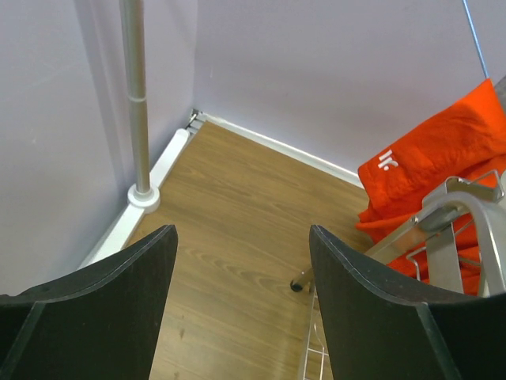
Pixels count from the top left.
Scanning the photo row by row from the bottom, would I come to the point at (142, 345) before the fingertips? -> Yes.
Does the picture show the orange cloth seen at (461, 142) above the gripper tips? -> Yes.
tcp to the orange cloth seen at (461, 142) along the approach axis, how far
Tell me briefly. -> Looks like 8.8 in.
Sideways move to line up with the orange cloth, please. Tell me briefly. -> About 10.7 in right.
